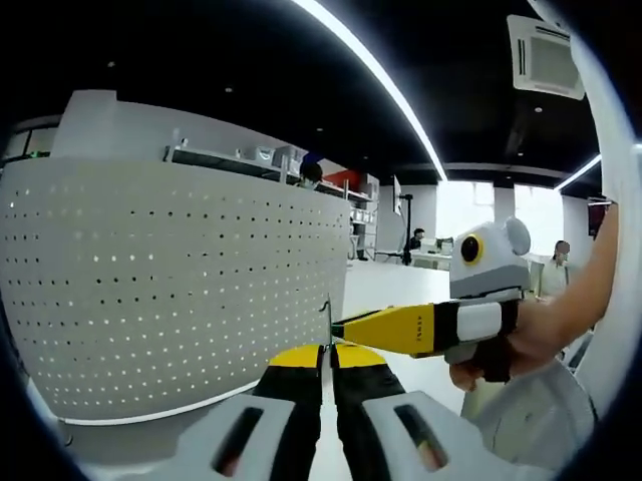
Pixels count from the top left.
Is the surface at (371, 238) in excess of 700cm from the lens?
no

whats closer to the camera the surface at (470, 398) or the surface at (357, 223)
surface at (470, 398)

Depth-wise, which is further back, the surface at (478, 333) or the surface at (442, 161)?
surface at (442, 161)

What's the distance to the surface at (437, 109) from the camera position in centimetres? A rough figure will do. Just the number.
238

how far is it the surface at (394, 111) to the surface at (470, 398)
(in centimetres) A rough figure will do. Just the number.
346

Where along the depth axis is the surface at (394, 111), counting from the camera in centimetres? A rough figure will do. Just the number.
267

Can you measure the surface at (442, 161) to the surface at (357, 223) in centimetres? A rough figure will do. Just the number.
258

